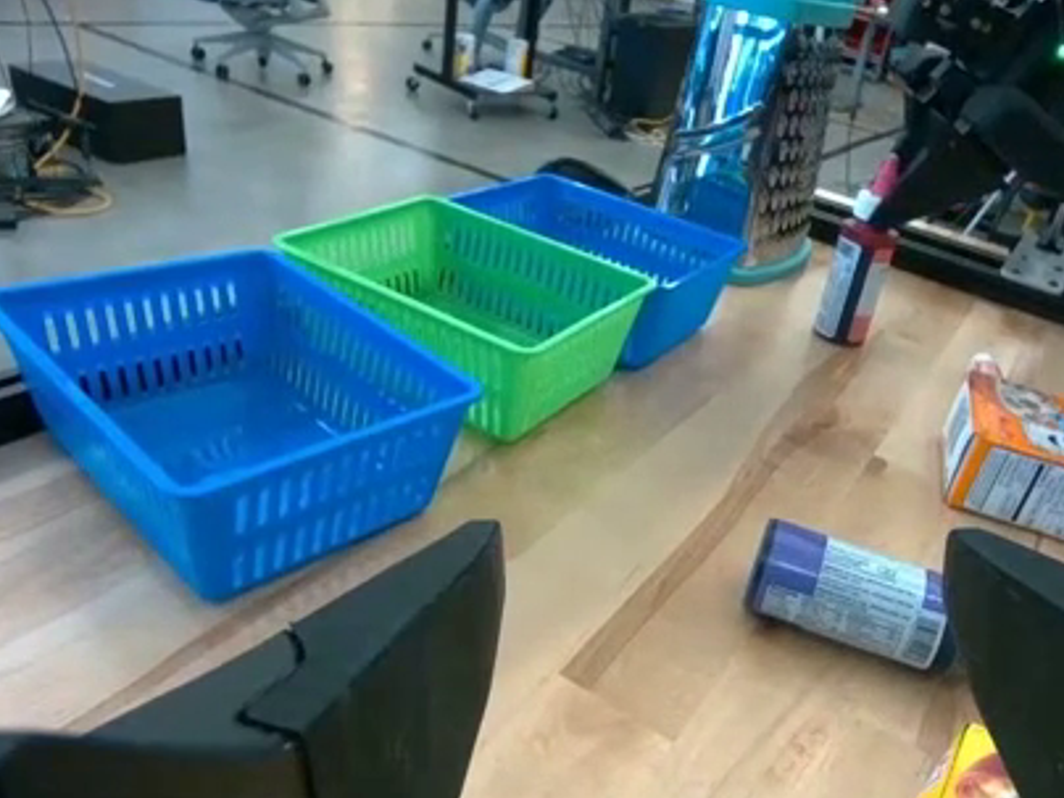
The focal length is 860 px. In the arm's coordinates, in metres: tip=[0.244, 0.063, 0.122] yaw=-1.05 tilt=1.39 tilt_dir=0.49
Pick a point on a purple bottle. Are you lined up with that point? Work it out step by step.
Purple bottle: pixel (851, 591)
Going straight down, the gripper lands: below the image
Error right in the image ~ 0.094 m
Error up in the image ~ 0.171 m
Image right, in the arm's axes = (cos(yaw), sin(yaw)) = (cos(-1.05), sin(-1.05)) = (0.498, -0.867)
Image up, in the arm's axes = (-sin(yaw), cos(yaw)) = (0.867, 0.498)
Move = error right * image right + error up * image up = 0.094 * (0.498, -0.867) + 0.171 * (0.867, 0.498) = (0.195, 0.004) m
Goal = tip + move = (0.244, 0.063) + (0.195, 0.004) = (0.439, 0.067) m
Distance to move = sqrt(0.195**2 + 0.004**2) = 0.195 m
Lined up (within 0.02 m)? 0.195 >= 0.02, so no
